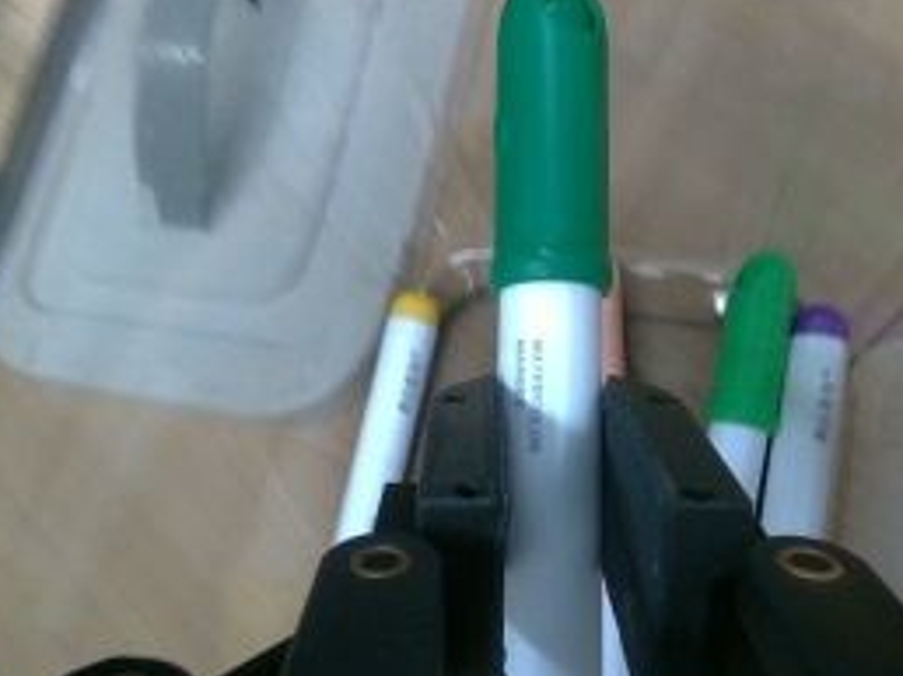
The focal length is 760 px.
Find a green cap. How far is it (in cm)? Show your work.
Position in the image: (551, 40)
Edges: (498, 140), (607, 140)
Span in the image = 607 - 498 = 109 px
Actual span: about 1.6 cm
Depth = focal length * actual span / span in the image = 760 * 1.6 / 109 = 11.2 cm
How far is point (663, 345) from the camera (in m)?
0.219
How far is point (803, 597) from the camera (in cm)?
6.7
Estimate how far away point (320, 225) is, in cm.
25.0
